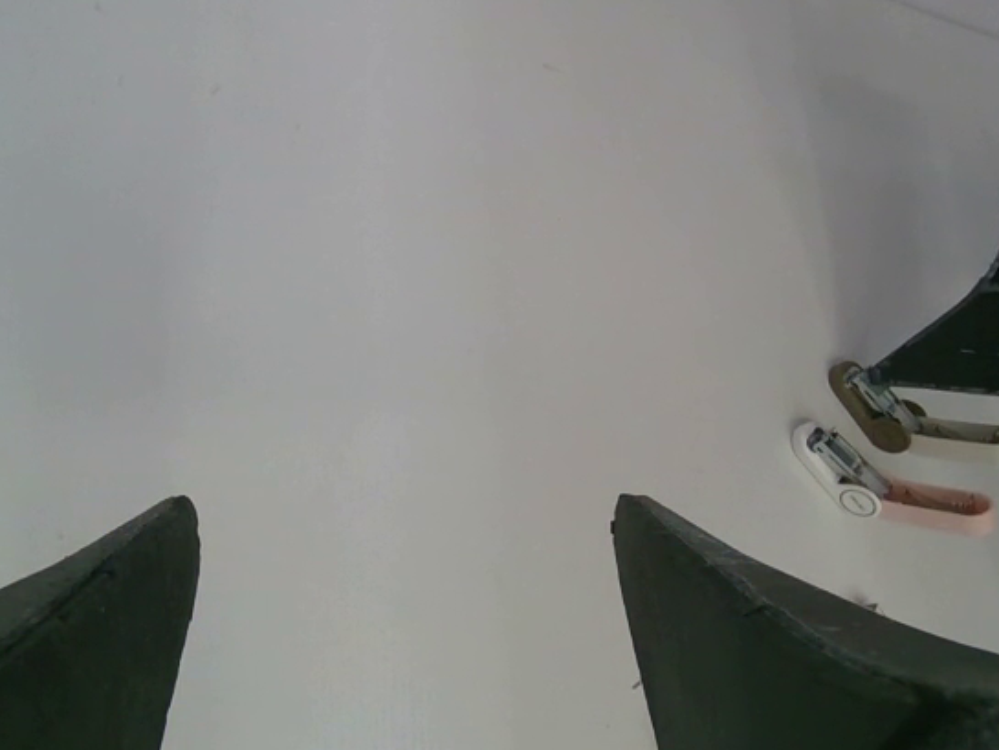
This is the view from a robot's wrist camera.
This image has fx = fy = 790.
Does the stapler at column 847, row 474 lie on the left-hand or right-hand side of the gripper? Right.
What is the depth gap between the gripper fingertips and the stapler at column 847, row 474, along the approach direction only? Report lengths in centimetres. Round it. 19 cm.
